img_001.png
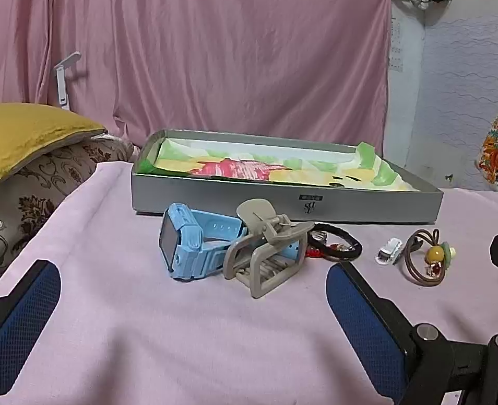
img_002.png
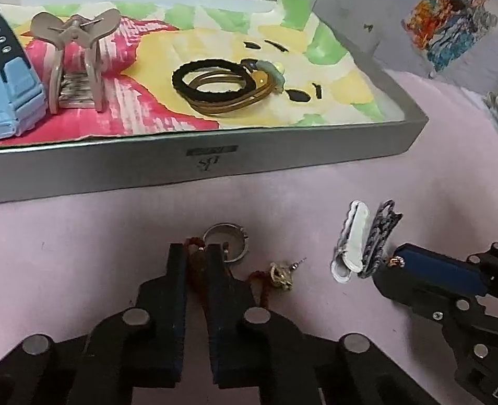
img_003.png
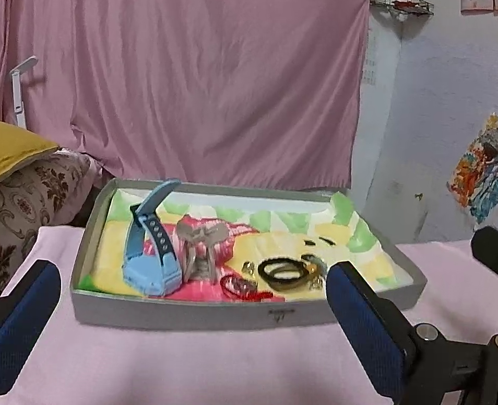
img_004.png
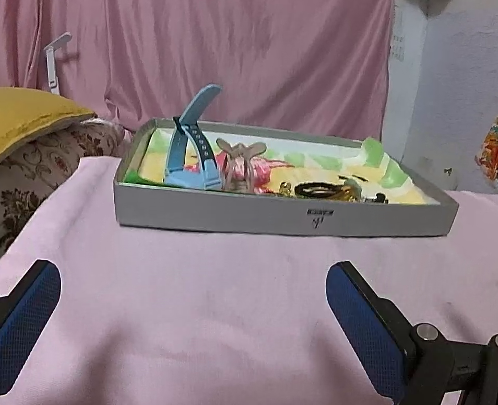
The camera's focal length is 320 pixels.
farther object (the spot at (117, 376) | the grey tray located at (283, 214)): the grey tray located at (283, 214)
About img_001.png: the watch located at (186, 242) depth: 7.8 inches
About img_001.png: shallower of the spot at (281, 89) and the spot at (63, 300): the spot at (63, 300)
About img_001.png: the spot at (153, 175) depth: 10.4 inches
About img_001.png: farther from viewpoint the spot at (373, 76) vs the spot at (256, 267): the spot at (373, 76)
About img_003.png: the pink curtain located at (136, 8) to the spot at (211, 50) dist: 14.2 inches
